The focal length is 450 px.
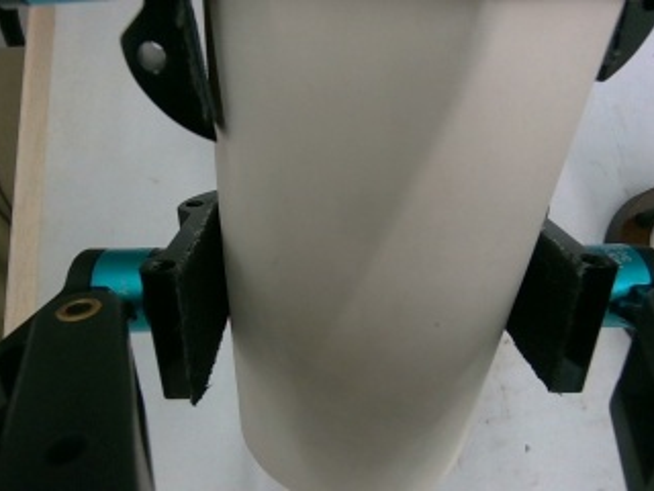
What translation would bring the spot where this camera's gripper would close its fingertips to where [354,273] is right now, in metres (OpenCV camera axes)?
(-0.004, -0.002, -0.047)

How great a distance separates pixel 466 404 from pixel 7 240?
26.7 cm

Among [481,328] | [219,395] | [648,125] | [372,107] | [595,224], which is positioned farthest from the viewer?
[648,125]

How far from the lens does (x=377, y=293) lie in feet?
0.22

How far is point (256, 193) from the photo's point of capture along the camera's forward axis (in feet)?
0.22

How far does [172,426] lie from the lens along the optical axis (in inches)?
6.63

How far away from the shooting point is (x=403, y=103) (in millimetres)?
53

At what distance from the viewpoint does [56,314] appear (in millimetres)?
66

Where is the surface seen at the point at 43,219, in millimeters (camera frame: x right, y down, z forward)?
(-117, -11, 182)

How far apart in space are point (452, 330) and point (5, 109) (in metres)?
0.32

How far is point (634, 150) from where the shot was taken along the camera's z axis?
0.845ft

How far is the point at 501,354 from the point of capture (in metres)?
0.20

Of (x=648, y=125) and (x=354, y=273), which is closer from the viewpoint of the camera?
(x=354, y=273)

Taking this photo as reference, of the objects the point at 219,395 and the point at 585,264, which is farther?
the point at 219,395

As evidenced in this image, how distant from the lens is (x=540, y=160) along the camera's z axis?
0.06 metres

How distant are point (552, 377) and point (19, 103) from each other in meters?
0.33

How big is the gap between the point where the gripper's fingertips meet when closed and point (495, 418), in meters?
0.13

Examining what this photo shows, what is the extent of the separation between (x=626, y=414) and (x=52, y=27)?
26.0 centimetres

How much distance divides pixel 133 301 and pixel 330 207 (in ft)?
0.12

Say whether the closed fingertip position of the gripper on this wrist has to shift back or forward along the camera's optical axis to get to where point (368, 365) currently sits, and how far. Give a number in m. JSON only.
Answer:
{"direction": "back", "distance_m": 0.039}

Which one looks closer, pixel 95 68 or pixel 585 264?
pixel 585 264

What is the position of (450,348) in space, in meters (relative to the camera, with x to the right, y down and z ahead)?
(0.021, 0.017, 0.075)

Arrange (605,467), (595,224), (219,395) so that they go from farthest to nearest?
(595,224) → (605,467) → (219,395)

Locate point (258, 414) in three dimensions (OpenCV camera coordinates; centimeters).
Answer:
(-1.4, 3.5, 9.1)

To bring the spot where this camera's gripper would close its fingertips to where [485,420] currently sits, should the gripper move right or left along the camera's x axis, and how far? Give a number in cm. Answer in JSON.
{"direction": "right", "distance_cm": 6.1}

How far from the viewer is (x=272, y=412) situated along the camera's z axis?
0.09 metres

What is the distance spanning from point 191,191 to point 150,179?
0.02 metres
